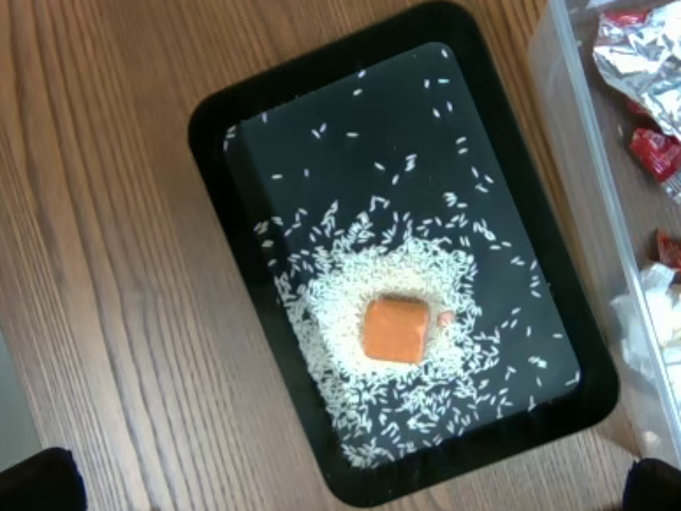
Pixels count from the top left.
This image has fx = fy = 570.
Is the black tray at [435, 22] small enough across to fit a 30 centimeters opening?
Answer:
Yep
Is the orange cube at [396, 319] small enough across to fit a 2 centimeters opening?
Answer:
Nope
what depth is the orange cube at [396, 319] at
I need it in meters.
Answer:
0.355 meters
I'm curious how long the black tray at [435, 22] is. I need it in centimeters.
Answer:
29.0 centimeters
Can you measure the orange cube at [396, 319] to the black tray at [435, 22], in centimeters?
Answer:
19.2 centimeters
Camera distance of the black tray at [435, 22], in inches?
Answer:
14.4 inches
